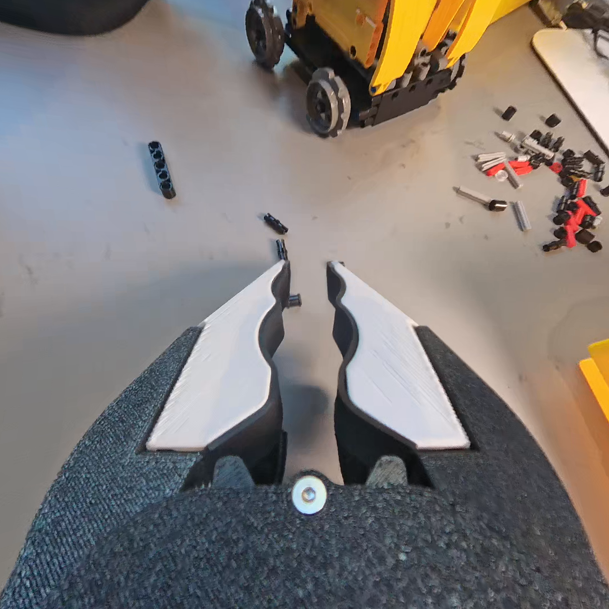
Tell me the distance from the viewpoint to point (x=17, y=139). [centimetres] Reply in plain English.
19.0 centimeters or so.

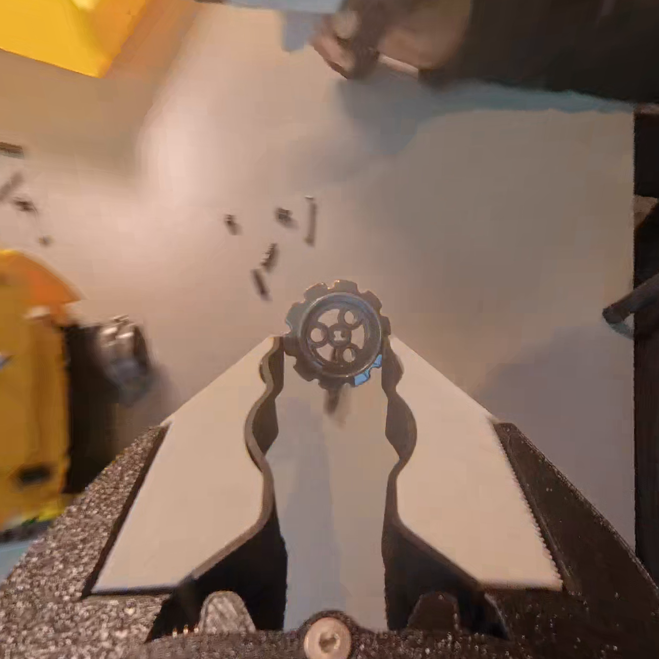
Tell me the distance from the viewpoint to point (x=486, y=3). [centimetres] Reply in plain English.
28.0 centimeters or so.

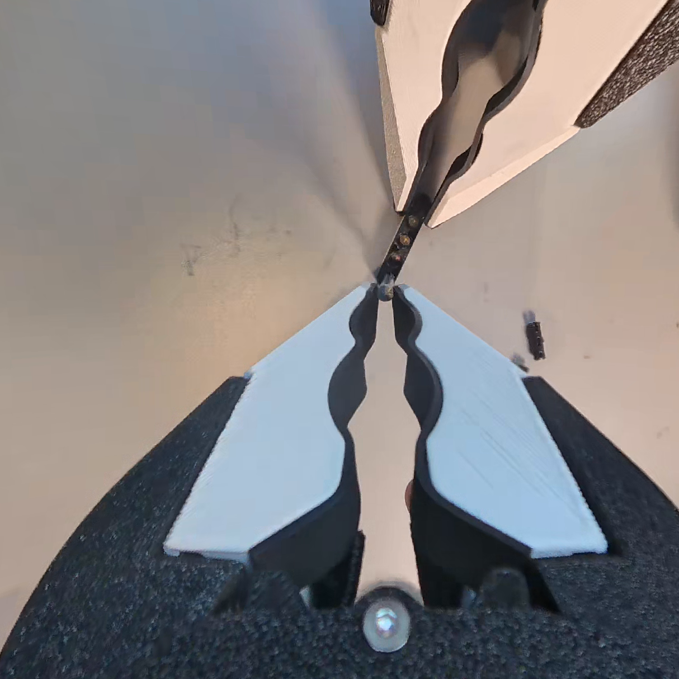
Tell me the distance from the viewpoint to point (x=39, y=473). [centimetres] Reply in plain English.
20.5 centimeters or so.

